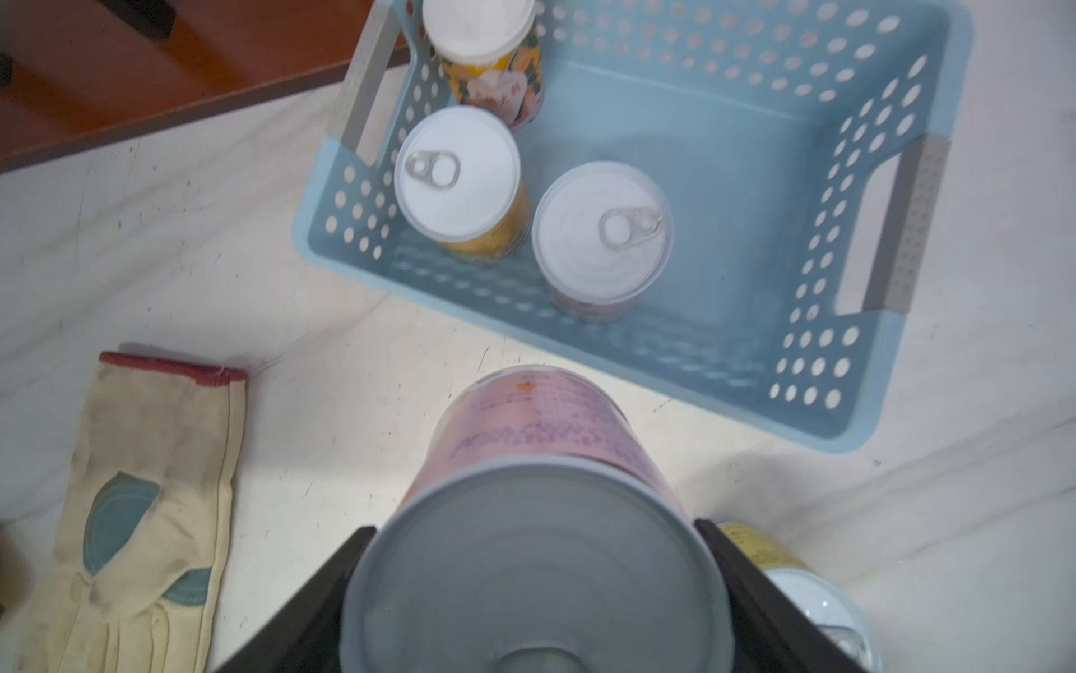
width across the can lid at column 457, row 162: 0.08 m
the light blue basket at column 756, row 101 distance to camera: 0.26 m
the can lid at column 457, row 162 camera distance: 0.22 m
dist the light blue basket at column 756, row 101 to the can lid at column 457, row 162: 0.21 m
